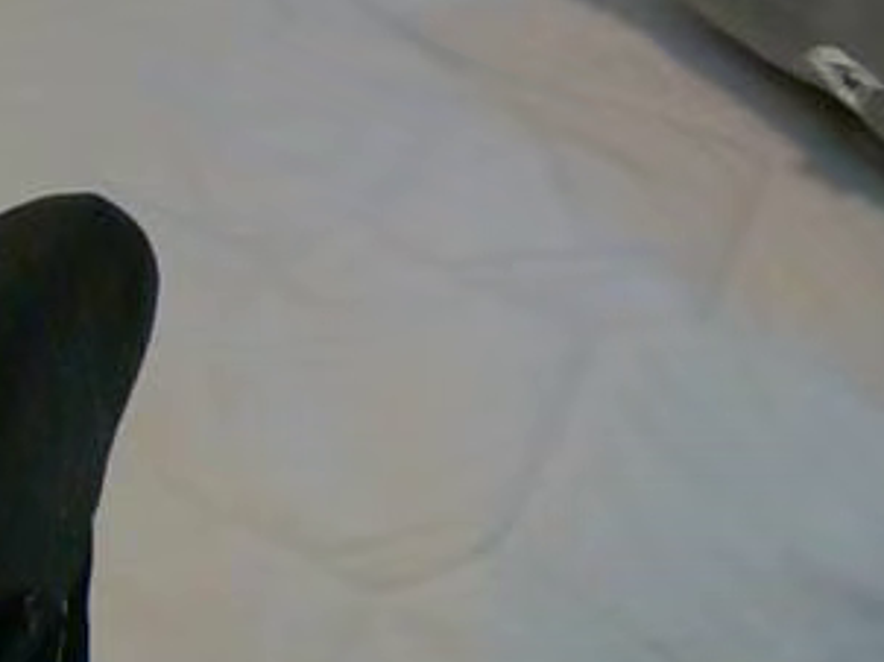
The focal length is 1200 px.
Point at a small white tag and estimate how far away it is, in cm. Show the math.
Position in the image: (850, 83)
Opposite edges: (817, 47), (869, 99)
Size in the image = √((869 − 817)² + (99 − 47)²) = 74 px
Physical size ≈ 2.4 cm
Distance = focal length × physical size / size in the image = 1200 × 2.4 / 74 = 38.9 cm
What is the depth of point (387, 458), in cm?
34.2
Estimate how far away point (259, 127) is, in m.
0.457
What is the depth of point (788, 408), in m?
0.355
